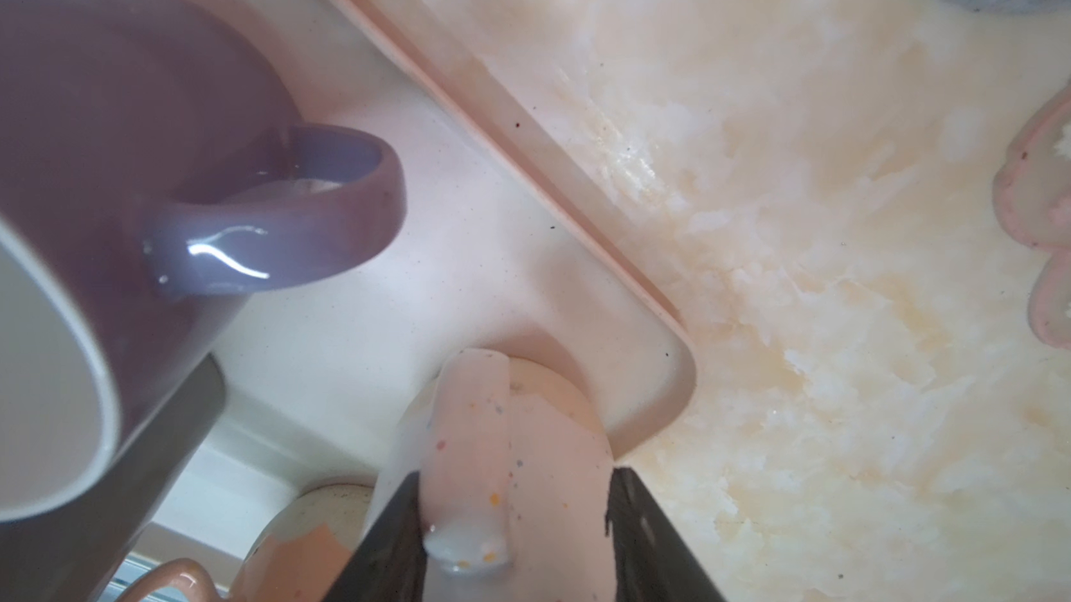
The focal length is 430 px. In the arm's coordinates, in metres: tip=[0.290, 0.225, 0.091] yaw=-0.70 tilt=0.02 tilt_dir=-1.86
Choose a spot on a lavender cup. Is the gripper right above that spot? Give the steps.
Lavender cup: pixel (29, 113)
Where the gripper would land: (514, 494)
Gap right in the picture ≈ -0.067 m
Gap up in the picture ≈ 0.076 m
Picture right, in the arm's axes = (cos(yaw), sin(yaw)) = (cos(-0.70), sin(-0.70)) = (0.765, -0.644)
Picture up, in the arm's axes = (-sin(yaw), cos(yaw)) = (0.644, 0.765)
Move = gap right * picture right + gap up * picture up = -0.067 * (0.765, -0.644) + 0.076 * (0.644, 0.765) = (-0.002, 0.101) m
New position = tip + move = (0.290, 0.225) + (-0.002, 0.101) = (0.288, 0.326) m
Length of the move = sqrt((-0.002)^2 + 0.101^2) = 0.101 m
Lined up (within 0.02 m)? 0.101 >= 0.02, so no
